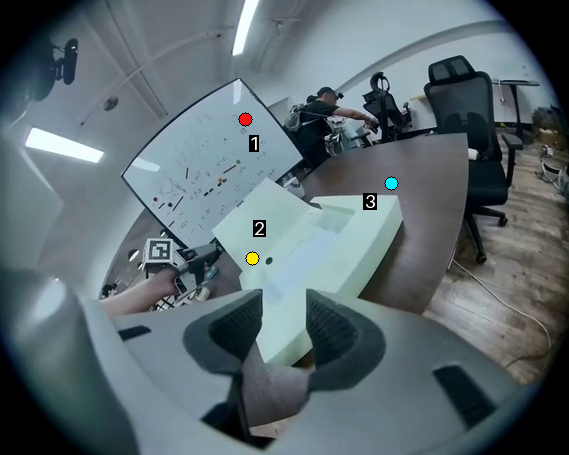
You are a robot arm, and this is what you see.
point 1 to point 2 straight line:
101.4 centimeters.
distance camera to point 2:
42.8 centimeters.
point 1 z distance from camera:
84.1 centimeters.
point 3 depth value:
29.1 centimeters.
